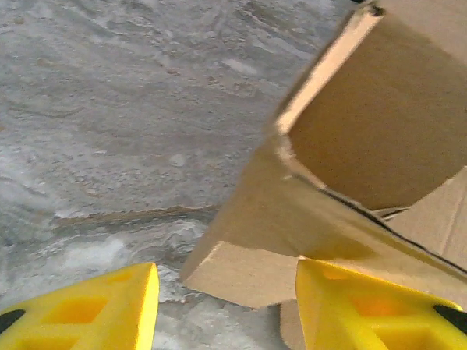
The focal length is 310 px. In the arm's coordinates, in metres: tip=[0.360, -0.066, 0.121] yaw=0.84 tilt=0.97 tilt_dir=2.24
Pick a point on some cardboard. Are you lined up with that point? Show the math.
Cardboard: pixel (369, 131)
Spot straight below the gripper: (182, 304)
Offset right in the picture ≈ 0.038 m
Offset up in the picture ≈ 0.039 m
Picture right, in the arm's axes = (cos(yaw), sin(yaw)) = (cos(0.84), sin(0.84)) = (0.667, 0.745)
Picture up, in the arm's axes = (-sin(yaw), cos(yaw)) = (-0.745, 0.667)
Move = offset right × picture right + offset up × picture up = 0.038 × (0.667, 0.745) + 0.039 × (-0.745, 0.667) = (-0.004, 0.054) m
New position = tip + move = (0.360, -0.066) + (-0.004, 0.054) = (0.356, -0.012) m
Distance to move = √((-0.004)² + 0.054²) = 0.054 m
Lined up (within 0.02 m)? 0.054 ≥ 0.02, so no
